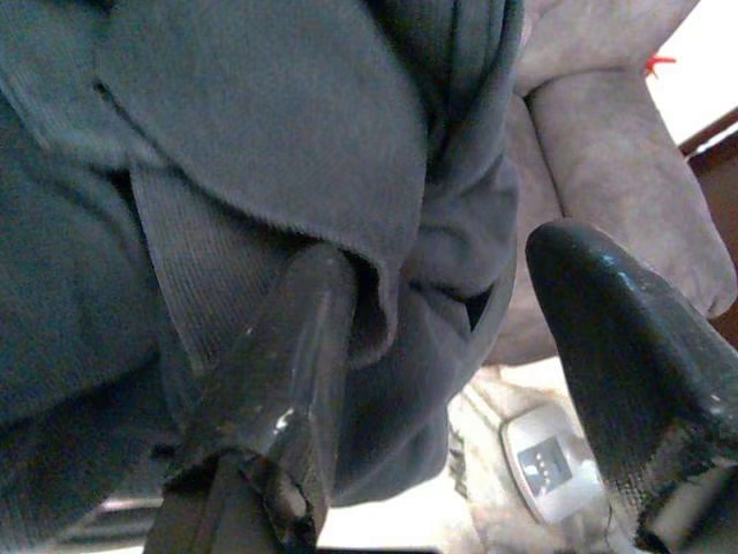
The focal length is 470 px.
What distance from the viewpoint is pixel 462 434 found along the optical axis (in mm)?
1040

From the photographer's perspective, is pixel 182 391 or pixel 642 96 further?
pixel 642 96

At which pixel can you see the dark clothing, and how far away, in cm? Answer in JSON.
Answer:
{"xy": [232, 149], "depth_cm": 9.5}

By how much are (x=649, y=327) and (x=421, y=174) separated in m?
0.063

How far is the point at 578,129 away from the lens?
901 mm

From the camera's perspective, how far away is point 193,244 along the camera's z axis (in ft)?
0.317

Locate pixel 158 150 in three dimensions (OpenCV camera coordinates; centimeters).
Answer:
(-4.4, -2.4, 9.6)

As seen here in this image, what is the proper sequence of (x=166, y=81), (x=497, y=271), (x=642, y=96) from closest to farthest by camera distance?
(x=166, y=81), (x=497, y=271), (x=642, y=96)

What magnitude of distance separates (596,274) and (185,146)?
0.081 metres

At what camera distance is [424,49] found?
0.106m

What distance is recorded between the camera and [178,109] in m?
0.094

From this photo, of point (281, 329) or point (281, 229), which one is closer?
point (281, 329)

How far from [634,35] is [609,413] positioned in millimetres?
1112

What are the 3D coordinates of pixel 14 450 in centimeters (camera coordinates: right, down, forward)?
(-6.7, 3.5, 8.7)

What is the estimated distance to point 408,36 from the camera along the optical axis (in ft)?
0.346

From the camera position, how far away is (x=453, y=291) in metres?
0.134

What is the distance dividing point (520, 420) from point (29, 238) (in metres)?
1.140

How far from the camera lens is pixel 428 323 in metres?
0.120
